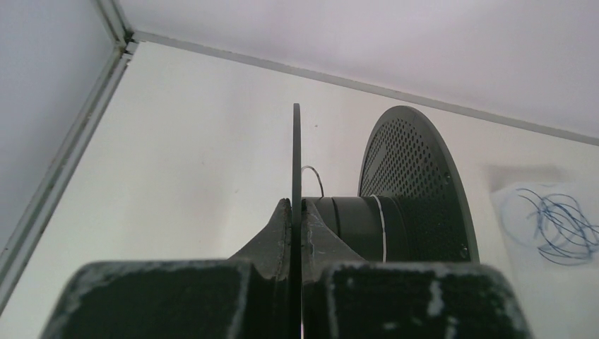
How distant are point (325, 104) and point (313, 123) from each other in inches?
2.02

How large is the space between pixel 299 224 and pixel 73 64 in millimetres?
564

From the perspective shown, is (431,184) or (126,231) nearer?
(431,184)

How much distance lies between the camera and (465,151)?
0.58 meters

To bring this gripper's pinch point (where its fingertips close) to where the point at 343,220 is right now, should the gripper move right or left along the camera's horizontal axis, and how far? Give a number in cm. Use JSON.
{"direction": "right", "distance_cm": 2.6}

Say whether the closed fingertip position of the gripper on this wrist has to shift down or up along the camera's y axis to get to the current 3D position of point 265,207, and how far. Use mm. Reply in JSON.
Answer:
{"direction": "down", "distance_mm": 41}

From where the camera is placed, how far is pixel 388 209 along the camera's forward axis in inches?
7.15

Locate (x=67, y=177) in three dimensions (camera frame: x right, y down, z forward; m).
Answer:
(-0.354, 0.011, 0.455)

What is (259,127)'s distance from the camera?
1.735ft

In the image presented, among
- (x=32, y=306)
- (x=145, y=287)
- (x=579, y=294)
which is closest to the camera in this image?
(x=145, y=287)

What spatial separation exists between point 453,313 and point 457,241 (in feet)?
0.33

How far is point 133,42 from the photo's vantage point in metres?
0.58

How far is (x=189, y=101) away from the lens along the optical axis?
527mm

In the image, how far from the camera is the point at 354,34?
523 mm

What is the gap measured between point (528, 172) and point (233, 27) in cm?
62.5

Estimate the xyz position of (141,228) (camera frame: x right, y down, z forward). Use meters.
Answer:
(-0.228, 0.083, 0.432)

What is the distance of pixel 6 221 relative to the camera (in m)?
0.43

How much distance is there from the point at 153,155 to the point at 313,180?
259mm

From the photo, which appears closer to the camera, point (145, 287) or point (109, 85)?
point (145, 287)

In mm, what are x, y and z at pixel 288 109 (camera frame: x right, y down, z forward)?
(-23, -110, 553)

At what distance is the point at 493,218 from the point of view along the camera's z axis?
535 mm

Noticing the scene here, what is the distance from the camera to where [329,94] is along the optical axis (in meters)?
0.58

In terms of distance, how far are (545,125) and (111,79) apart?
0.88 m

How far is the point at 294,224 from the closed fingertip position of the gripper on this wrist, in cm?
4.0

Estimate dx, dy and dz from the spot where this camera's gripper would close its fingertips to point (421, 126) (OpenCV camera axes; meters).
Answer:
(0.063, -0.040, 0.005)

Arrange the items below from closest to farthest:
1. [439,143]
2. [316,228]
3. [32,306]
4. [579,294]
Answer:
[316,228] < [439,143] < [32,306] < [579,294]

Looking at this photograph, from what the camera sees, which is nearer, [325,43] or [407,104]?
[325,43]
